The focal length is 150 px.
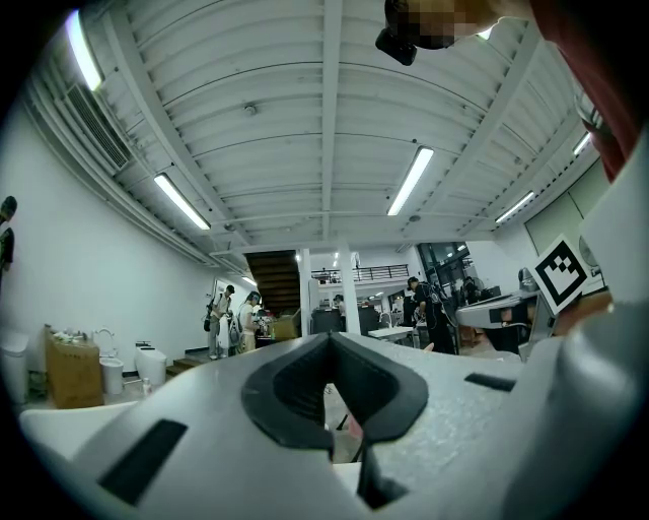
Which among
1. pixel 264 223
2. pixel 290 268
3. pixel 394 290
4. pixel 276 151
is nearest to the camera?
pixel 276 151

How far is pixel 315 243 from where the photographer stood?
129.11 inches

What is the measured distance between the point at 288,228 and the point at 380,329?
2.790 metres

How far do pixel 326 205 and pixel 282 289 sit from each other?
3.001 metres

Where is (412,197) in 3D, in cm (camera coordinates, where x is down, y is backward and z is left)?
(-103.8, -240.1, -149.7)

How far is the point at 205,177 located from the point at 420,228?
427.2 centimetres

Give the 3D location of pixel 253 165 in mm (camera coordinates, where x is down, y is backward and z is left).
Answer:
(-1158, -1662, 939)

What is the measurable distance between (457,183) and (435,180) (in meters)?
0.356

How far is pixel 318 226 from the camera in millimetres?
3111

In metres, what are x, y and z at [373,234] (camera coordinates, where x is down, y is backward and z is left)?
(-0.520, -3.456, -1.081)

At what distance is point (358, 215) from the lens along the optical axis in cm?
284.3

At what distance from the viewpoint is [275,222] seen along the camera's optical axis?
2.856m

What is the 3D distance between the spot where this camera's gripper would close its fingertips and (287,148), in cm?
198.1

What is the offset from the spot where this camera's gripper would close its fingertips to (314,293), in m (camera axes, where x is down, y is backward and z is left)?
(0.968, -4.077, 0.351)

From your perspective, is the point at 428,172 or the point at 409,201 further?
the point at 409,201

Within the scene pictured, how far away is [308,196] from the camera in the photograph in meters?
2.291

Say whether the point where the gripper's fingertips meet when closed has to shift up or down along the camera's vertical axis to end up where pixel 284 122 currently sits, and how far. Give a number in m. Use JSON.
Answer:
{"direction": "up", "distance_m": 1.425}

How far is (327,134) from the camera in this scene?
1.299 metres

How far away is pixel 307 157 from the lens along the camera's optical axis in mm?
1676

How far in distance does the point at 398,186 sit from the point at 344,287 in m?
2.038

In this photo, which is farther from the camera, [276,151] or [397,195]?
[397,195]

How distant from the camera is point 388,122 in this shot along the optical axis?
49.89 inches

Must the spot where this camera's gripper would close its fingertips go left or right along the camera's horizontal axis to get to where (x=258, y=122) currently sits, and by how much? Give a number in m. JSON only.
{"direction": "left", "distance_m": 0.714}

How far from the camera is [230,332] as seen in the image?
168.0 centimetres

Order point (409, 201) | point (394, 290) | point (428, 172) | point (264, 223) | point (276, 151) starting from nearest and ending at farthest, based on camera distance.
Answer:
1. point (276, 151)
2. point (428, 172)
3. point (409, 201)
4. point (264, 223)
5. point (394, 290)

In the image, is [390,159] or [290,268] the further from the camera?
[290,268]

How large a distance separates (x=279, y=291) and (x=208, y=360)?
252.2cm
